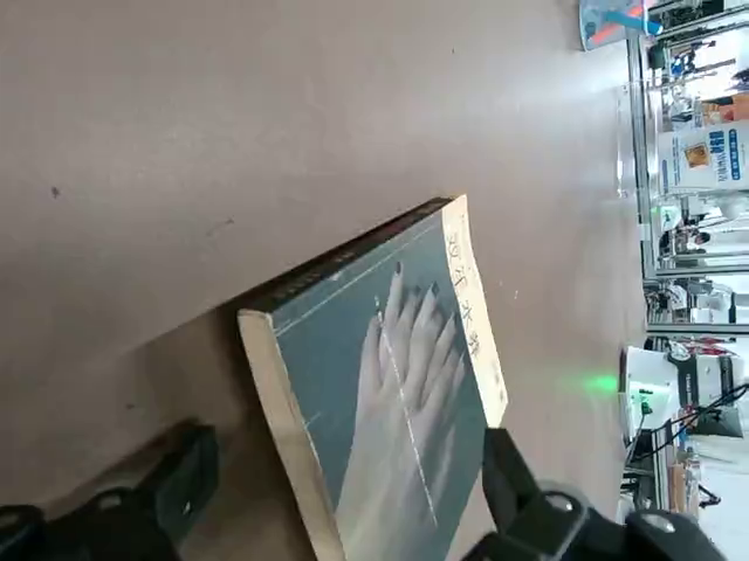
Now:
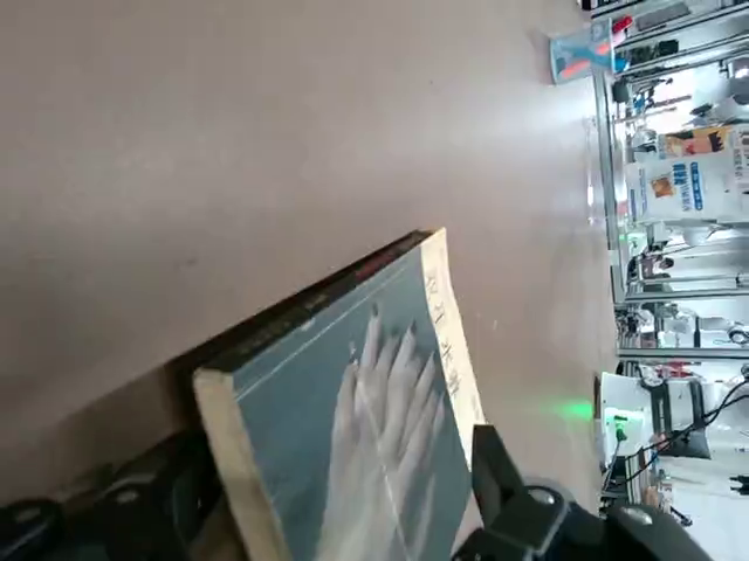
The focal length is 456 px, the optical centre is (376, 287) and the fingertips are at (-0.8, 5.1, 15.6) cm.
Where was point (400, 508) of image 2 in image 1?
[421, 451]
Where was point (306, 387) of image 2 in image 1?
[335, 332]
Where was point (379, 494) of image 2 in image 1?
[402, 436]
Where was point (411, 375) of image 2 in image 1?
[432, 331]
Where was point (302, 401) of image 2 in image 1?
[332, 344]
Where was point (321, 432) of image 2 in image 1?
[349, 375]
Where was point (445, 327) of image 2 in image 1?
[465, 290]
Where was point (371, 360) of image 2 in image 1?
[394, 314]
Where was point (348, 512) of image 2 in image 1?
[373, 448]
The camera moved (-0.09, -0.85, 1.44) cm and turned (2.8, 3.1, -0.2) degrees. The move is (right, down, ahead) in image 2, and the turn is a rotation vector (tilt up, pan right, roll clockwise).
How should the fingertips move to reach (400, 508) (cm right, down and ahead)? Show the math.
Same point in image 1: (421, 451)
Lens distortion: small
Without the rotation = (421, 451) rotated by (-2.8, -3.1, 0.2) degrees = (396, 476)
Shift in y = 476 - 508 = -32 px
Pixels from centre = 476 - 287 = 189 px
Depth = (focal length · move down - pixels from centre · move ahead) / shift = (456 · (-0.85) - 189 · 1.44) / (-32) = (-387.6 - 272.16) / (-32) = -659.76 / (-32) = 20.6 cm
Right of the camera = (x - centre x) · depth / focal length = (400 - 376) · 20.6 / 456 = 1.1 cm
Down from the camera = (y - centre y) · depth / focal length = (508 - 287) · 20.6 / 456 = 10.0 cm
From the fingertips = (right, down, depth) - fingertips = (1.1, 10.0, 20.6) - (-0.8, 5.1, 15.6) = (1.9, 4.9, 5.0) cm
Is that point where the fingertips would close? no
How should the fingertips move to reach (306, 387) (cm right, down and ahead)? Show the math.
Same point in image 1: (335, 332)
Lens distortion: small
Without the rotation = (335, 332) rotated by (-2.8, -3.1, 0.2) degrees = (309, 355)
Shift in y = 355 - 387 = -32 px
Pixels from centre = 355 - 287 = 68 px
Depth = (focal length · move down - pixels from centre · move ahead) / shift = (456 · (-0.85) - 68 · 1.44) / (-32) = (-387.6 - 97.92) / (-32) = -485.52 / (-32) = 15.2 cm
Right of the camera = (x - centre x) · depth / focal length = (306 - 376) · 15.2 / 456 = -2.3 cm
Down from the camera = (y - centre y) · depth / focal length = (387 - 287) · 15.2 / 456 = 3.3 cm
From the fingertips = (right, down, depth) - fingertips = (-2.3, 3.3, 15.2) - (-0.8, 5.1, 15.6) = (-1.5, -1.8, -0.4) cm
Is that point where the fingertips would close? maybe
